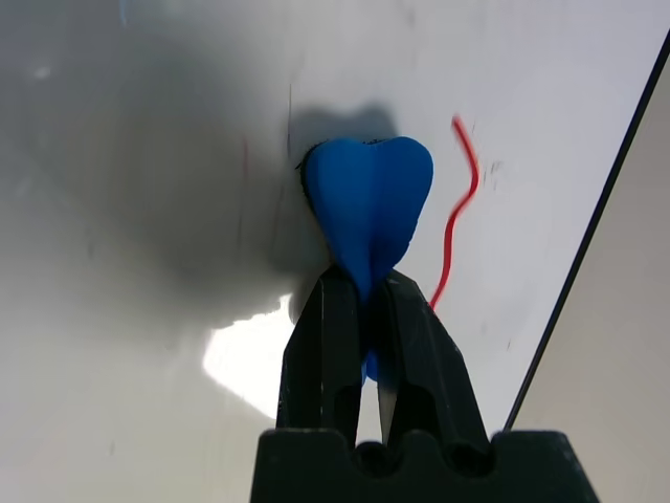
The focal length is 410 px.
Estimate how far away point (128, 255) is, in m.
0.11
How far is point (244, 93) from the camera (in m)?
0.11
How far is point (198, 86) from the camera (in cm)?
10.5
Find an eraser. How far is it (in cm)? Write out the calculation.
Location: (367, 210)
Endpoints: (322, 232), (431, 183)
Size in pixels = √((431 − 322)² + (232 − 183)²) = 120 px
Actual size ≈ 3.3 cm
Depth = focal length × actual size ÷ size in pixels = 410 × 3.3 ÷ 120 = 11.3 cm
